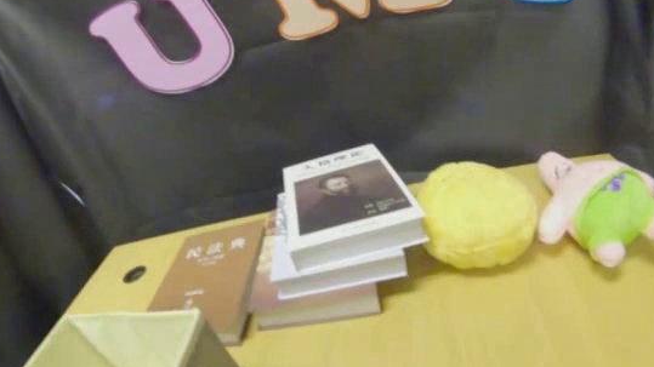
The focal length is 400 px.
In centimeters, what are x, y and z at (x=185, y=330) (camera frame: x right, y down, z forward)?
(-12.2, 14.7, 30.9)

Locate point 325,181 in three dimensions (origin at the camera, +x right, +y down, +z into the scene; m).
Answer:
(-0.001, -0.005, 0.634)

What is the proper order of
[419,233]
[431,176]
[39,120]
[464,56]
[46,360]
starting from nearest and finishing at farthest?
[46,360] → [419,233] → [431,176] → [464,56] → [39,120]

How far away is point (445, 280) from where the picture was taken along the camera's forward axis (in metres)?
0.497

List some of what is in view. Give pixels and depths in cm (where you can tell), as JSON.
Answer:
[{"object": "yellow round plush", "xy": [477, 216], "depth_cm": 46.8}, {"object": "pink-and-green plush toy", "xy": [604, 206]}, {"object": "wooden table", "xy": [510, 362], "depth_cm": 35.4}, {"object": "brown book", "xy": [210, 273], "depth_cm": 58.9}]

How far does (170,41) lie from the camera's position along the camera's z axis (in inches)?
32.16

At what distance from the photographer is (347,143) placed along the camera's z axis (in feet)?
2.927

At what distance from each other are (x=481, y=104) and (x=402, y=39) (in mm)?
211

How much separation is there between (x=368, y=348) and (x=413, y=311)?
0.257 feet

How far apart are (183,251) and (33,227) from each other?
0.466 metres

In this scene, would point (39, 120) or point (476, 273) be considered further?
point (39, 120)

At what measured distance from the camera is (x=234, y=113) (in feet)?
2.907

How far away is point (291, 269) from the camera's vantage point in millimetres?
482

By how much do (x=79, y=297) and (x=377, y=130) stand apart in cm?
78.2

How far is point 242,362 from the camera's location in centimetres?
43.8

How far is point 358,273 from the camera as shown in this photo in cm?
47.4

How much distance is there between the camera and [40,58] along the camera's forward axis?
0.823m

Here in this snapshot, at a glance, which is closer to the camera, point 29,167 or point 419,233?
point 419,233
